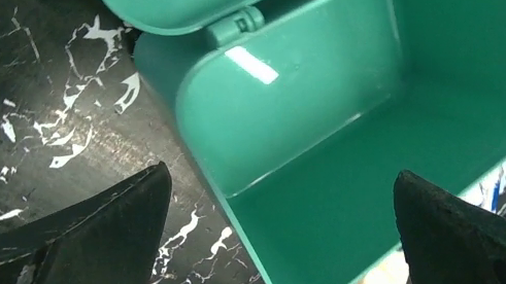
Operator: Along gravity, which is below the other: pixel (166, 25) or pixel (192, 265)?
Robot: pixel (192, 265)
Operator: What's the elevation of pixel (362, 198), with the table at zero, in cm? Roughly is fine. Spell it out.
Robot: eight centimetres
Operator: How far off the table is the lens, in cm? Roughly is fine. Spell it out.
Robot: twenty-six centimetres
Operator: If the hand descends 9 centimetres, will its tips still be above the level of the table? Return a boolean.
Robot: true
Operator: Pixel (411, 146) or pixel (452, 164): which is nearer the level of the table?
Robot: pixel (411, 146)
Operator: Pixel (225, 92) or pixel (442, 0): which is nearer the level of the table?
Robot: pixel (225, 92)
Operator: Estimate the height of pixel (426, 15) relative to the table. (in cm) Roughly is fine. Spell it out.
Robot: four centimetres
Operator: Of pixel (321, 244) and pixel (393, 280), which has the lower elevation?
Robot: pixel (393, 280)
